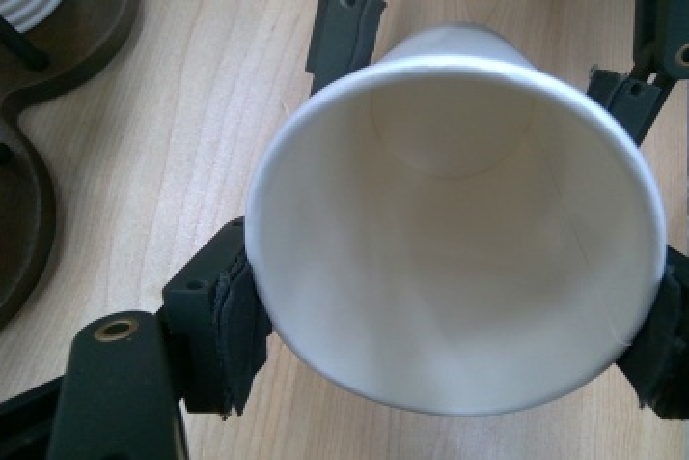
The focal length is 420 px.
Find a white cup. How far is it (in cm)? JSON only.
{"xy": [458, 232], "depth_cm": 12.6}
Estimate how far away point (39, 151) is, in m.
0.16
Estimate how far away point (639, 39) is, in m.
0.08
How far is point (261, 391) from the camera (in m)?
0.16
